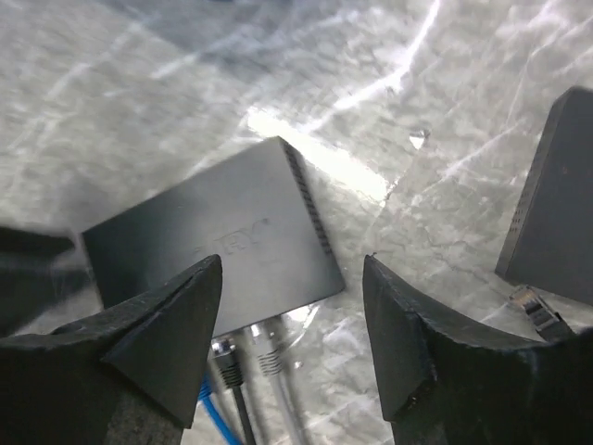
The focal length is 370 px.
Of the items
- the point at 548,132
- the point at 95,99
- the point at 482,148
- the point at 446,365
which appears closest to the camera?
the point at 446,365

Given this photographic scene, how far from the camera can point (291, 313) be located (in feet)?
0.771

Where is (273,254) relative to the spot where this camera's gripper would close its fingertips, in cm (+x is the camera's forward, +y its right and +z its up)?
(6.4, -1.2, -0.1)

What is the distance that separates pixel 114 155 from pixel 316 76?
0.540ft

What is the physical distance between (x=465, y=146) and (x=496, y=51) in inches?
2.24

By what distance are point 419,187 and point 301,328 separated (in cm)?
11.4

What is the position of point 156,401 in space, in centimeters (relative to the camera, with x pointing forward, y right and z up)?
(8.5, -3.5, -4.3)

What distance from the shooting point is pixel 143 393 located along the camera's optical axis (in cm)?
7.8

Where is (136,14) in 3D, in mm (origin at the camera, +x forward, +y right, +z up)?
(276, -128, 158)

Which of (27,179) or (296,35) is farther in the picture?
(27,179)

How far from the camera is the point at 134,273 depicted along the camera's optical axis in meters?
0.239

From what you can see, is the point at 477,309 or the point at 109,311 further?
the point at 477,309

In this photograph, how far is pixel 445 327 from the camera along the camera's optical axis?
0.251 feet

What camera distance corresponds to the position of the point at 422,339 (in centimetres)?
7.4

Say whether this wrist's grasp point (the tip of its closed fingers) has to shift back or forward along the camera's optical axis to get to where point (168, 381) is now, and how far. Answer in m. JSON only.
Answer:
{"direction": "back", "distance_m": 0.057}

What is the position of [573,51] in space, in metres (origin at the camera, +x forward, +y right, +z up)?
(0.198, 0.148, 0.093)

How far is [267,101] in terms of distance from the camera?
0.804ft

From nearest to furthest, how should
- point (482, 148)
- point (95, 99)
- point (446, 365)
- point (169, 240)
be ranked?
point (446, 365), point (482, 148), point (169, 240), point (95, 99)

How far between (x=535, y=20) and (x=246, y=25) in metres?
0.178

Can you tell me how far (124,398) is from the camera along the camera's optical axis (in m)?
0.071

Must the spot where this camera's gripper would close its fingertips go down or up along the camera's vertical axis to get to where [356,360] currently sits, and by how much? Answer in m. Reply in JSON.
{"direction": "down", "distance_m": 0.067}

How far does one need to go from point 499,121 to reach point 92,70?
0.976 feet

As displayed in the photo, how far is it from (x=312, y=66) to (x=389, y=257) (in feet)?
0.434

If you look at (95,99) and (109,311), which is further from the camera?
(95,99)

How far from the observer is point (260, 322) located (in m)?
0.221

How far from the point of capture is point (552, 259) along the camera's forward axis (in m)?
0.175

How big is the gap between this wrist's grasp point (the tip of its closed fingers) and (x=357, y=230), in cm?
8.7
